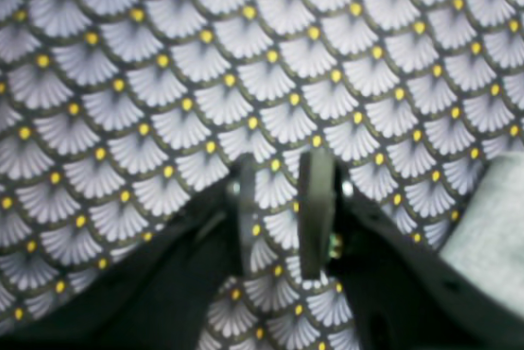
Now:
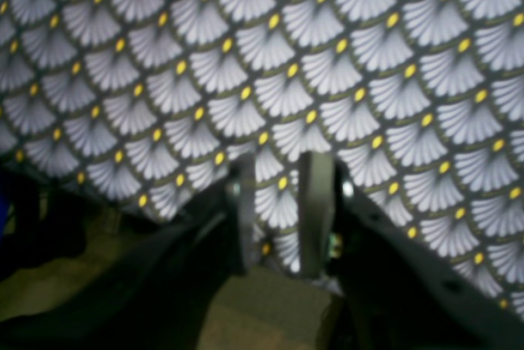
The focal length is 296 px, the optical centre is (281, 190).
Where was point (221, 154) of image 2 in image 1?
[59, 282]
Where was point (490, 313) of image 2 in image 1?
on the gripper
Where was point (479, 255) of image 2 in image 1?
[321, 345]
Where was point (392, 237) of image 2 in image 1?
on the gripper
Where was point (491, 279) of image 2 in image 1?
out of view
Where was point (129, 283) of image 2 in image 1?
on the gripper
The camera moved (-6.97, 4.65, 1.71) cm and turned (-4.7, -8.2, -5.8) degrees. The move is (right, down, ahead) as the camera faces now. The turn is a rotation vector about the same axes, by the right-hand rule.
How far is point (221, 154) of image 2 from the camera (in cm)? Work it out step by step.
In image 1: (59, 282)
Lens distortion: small
Corrected for the turn = (59, 282) rotated by (4.7, 8.2, 5.8) degrees = (116, 231)
Disparity in x = 116 − 221 = -105 px
Pixels from centre = 116 − 281 = -165 px
Depth = (focal length × move right − pixels from centre × move ahead) / disparity = (296 × (-6.97) − (-165) × 1.71) / (-105) = (-2063.12 − (-282.15)) / (-105) = -1780.97 / (-105) = 17.0 cm
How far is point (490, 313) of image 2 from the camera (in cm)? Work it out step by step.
In image 1: it moves with the camera, so can't triangulate
Depth ≈ 5.4 cm
